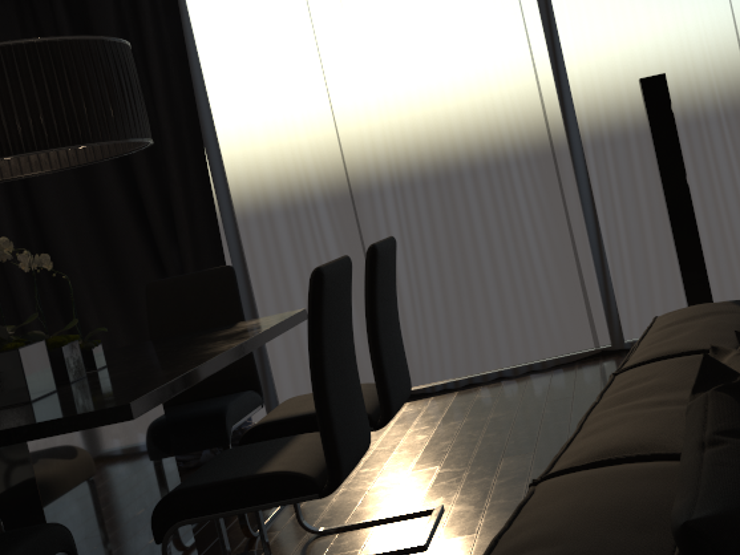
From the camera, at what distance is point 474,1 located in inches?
239

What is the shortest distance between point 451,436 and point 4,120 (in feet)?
8.55

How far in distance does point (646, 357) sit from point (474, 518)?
1.70 meters

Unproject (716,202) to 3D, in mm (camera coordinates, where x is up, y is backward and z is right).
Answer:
(397, -6045, 1842)

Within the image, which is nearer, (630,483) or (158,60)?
(630,483)

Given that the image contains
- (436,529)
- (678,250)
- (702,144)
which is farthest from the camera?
(702,144)

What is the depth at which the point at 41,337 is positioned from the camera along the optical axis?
11.1 feet

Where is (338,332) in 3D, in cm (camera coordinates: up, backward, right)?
(-14, -311, -8)

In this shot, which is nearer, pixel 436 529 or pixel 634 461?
pixel 634 461

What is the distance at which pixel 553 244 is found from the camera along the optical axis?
619cm

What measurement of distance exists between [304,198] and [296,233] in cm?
19

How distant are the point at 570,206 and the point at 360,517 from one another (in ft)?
8.23

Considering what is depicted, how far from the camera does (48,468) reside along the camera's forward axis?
11.0ft

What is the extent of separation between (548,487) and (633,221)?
472 centimetres

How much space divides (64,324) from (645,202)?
310cm

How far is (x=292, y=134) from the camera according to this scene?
246 inches

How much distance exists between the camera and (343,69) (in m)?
6.22

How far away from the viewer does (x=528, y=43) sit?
6.08 metres

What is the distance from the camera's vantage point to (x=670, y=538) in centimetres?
130

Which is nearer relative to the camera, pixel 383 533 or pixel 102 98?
pixel 102 98

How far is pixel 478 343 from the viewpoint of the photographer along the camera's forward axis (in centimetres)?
624

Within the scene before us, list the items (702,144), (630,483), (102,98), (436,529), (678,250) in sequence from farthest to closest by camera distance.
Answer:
(702,144), (436,529), (102,98), (678,250), (630,483)

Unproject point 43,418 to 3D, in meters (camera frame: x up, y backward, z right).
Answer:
(-0.33, -2.90, -0.76)
